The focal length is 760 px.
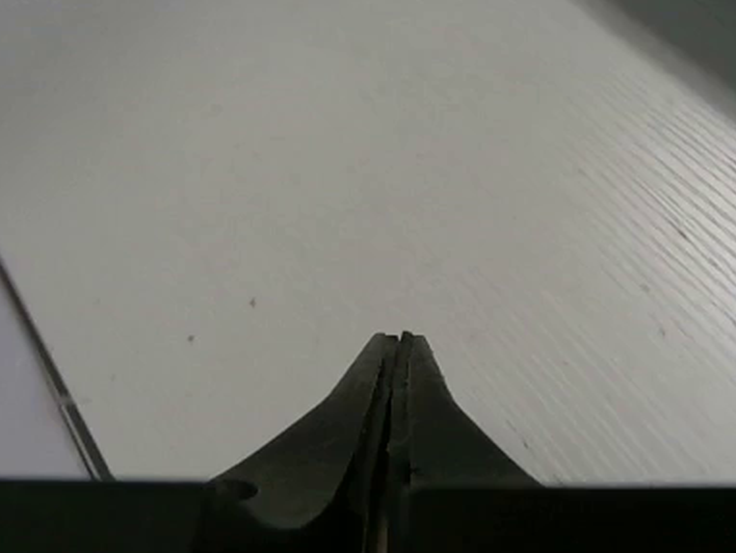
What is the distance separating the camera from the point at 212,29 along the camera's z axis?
380 mm

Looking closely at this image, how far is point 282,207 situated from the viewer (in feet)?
1.109

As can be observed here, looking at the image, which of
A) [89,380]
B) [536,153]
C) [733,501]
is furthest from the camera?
[89,380]

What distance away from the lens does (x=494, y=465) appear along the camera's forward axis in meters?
0.085

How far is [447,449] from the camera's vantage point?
0.292 feet

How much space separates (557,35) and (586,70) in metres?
0.021

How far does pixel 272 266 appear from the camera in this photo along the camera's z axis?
333 millimetres

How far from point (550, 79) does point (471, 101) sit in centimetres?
3.3

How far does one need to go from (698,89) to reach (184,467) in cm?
25.8

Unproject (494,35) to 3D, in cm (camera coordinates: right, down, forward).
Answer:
(5.3, -10.0, 30.9)

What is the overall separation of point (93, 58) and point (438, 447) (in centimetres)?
38.4

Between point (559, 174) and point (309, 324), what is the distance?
0.119 m

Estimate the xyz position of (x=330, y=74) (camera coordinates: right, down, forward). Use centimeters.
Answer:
(-1.6, -9.1, 34.2)

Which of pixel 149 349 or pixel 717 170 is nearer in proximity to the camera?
pixel 717 170

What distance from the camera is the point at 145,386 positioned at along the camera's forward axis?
0.350m

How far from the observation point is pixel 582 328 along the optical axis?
26.8 cm

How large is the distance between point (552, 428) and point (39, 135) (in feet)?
1.030

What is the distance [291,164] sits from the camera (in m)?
0.340

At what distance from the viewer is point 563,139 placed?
0.286 meters

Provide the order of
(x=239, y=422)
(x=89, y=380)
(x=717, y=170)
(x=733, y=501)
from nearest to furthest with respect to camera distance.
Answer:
1. (x=733, y=501)
2. (x=717, y=170)
3. (x=239, y=422)
4. (x=89, y=380)

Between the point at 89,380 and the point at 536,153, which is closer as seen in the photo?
the point at 536,153

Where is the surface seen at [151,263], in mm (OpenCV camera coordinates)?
(-101, -6, 364)
